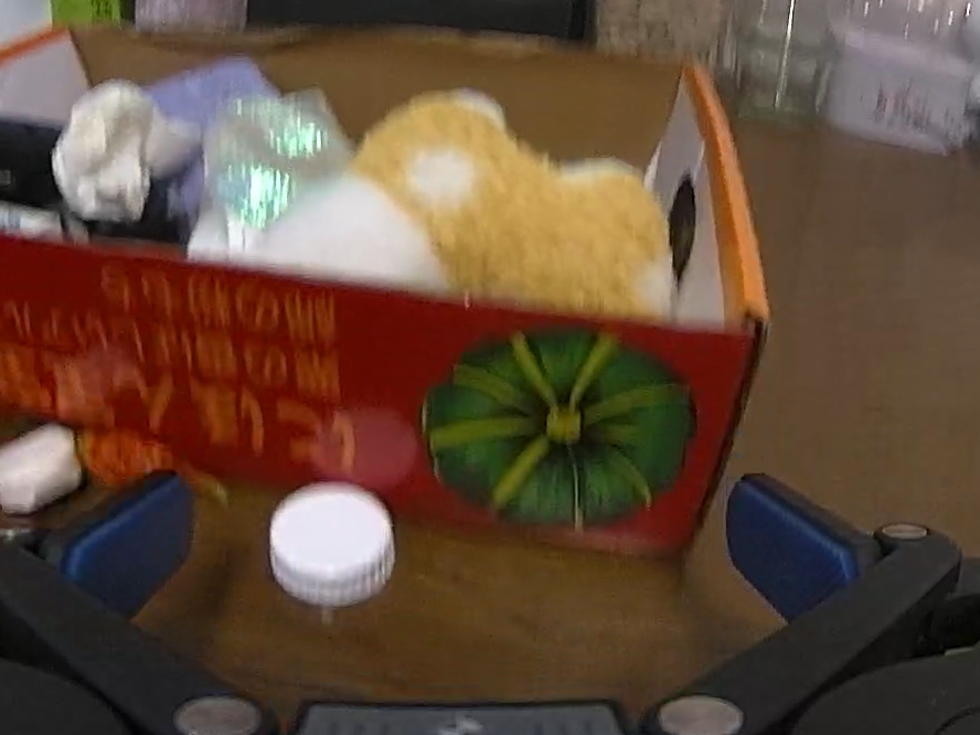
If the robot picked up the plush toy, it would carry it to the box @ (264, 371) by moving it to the left in the frame.
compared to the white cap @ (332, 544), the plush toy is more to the right in this shot.
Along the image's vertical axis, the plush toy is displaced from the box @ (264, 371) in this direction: up.
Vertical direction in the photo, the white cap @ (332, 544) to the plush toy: up.
